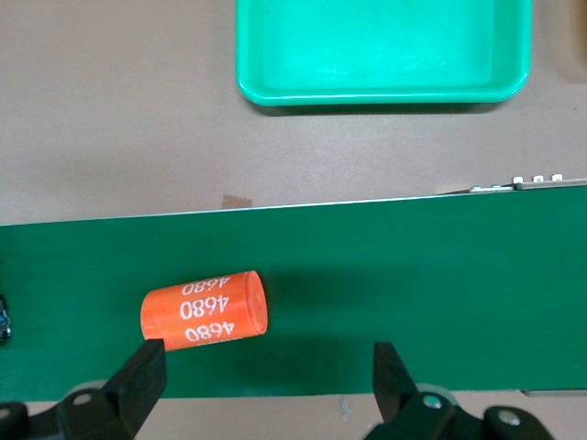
The three-part move needed to put the fingertips on the green tray at x=304, y=50 is 1 in to the right, 8 in up and 8 in forward.
From the hand's current position, the orange cylinder is to the left.
